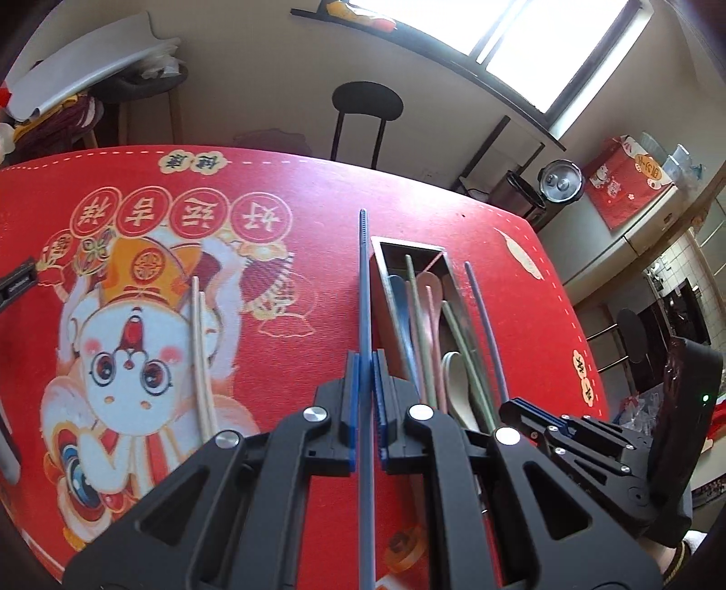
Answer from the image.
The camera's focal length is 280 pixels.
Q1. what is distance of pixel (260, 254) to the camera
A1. 10.6 inches

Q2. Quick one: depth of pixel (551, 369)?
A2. 14.1 inches

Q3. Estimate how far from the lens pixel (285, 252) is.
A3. 11.2 inches

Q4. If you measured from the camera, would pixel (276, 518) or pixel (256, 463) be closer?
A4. pixel (276, 518)

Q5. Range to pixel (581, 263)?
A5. 53.6 inches

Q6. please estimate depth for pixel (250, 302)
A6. 9.5 inches

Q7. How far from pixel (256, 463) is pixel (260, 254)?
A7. 9.3 inches

